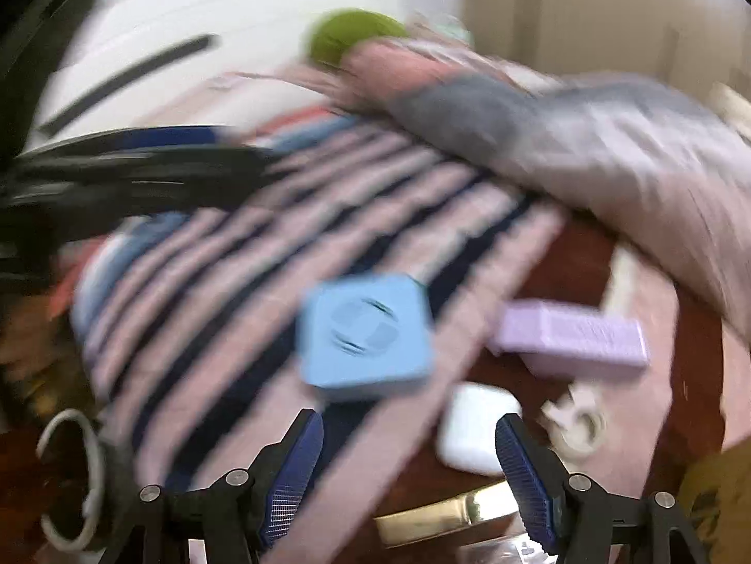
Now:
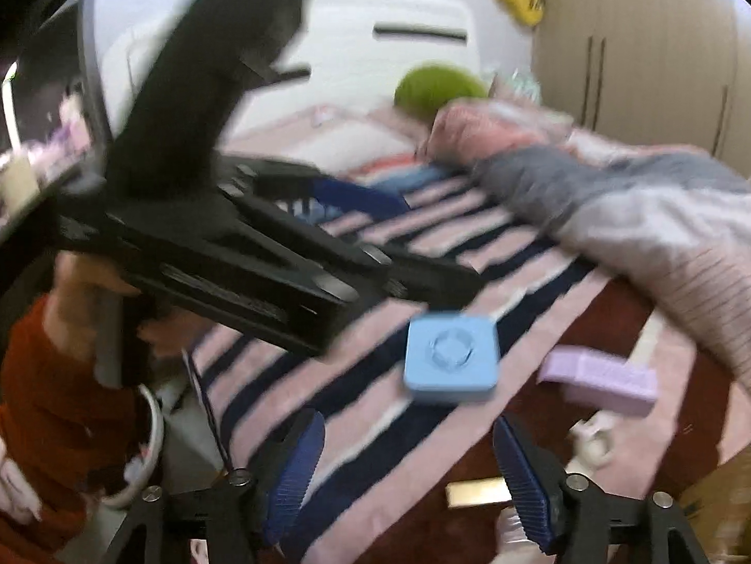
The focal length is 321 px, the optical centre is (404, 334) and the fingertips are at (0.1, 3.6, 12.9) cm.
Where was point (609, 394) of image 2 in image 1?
[588, 360]
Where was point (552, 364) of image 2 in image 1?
[509, 328]
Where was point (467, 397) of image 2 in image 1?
[395, 388]
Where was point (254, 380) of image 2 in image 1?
[146, 397]
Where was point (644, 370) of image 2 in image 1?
[624, 323]
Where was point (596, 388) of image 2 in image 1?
[571, 354]
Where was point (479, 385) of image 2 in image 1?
[409, 369]
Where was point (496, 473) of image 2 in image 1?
[446, 491]
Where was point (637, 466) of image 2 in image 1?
[634, 448]
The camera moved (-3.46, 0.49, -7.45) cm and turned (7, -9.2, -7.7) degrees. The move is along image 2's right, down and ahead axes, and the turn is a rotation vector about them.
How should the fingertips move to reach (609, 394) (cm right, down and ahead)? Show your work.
Match in image 1: (588, 360)
Lens distortion: too large to triangulate
Estimated depth: about 22.9 cm
Right of the camera: about 17.6 cm
Down from the camera: about 5.1 cm
From the fingertips = (right, down, depth) - fingertips = (17.6, 5.1, 22.9) - (0.1, 3.6, 12.9) = (17.5, 1.5, 10.0) cm
Between the fingers? no
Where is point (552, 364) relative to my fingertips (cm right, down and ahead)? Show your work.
Match in image 1: (509, 328)
Lens distortion: too large to triangulate
Estimated depth: about 26.2 cm
Right of the camera: about 13.1 cm
Down from the camera: about 2.7 cm
From the fingertips = (right, down, depth) - fingertips = (13.1, 2.7, 26.2) - (0.1, 3.6, 12.9) = (13.0, -0.9, 13.3) cm
Between the fingers? no
